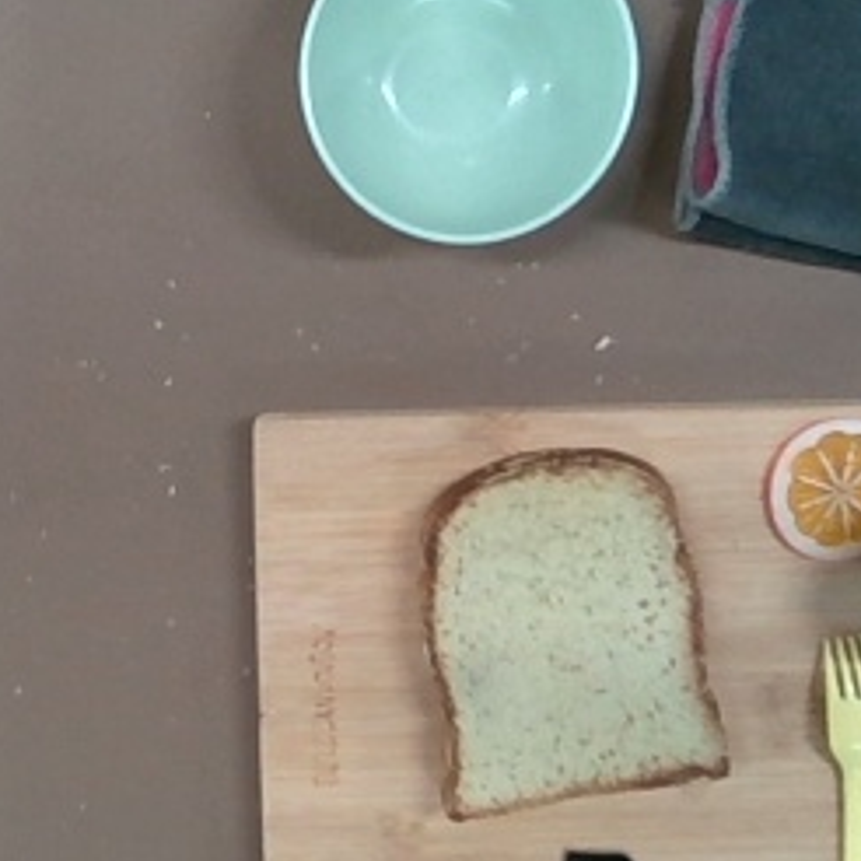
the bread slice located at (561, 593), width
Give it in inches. Around 4.2in
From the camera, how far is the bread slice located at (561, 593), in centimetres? Around 52.5cm
